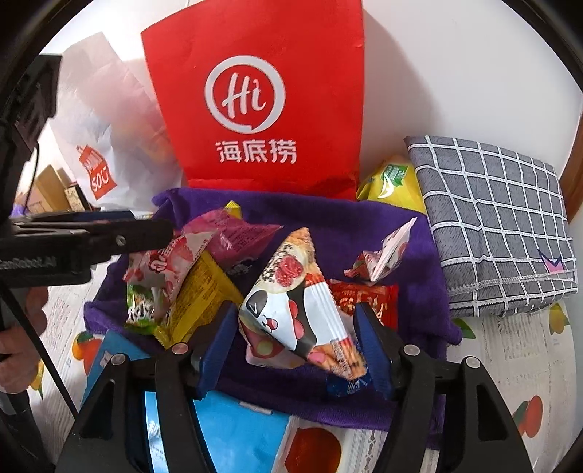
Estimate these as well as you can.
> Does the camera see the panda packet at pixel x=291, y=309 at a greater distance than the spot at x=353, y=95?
No
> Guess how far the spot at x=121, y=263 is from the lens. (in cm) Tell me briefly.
Maybe 20.2 cm.
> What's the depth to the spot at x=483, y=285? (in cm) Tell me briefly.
15.4 cm from the camera.
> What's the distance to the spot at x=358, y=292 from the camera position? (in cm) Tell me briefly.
Somewhere near 17.5 cm.
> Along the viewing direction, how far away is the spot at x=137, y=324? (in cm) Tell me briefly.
Depth: 15.9 cm.
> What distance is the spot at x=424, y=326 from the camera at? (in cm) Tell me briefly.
Around 14.8 cm.
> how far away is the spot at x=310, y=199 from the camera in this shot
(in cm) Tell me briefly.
Roughly 24.6 cm.
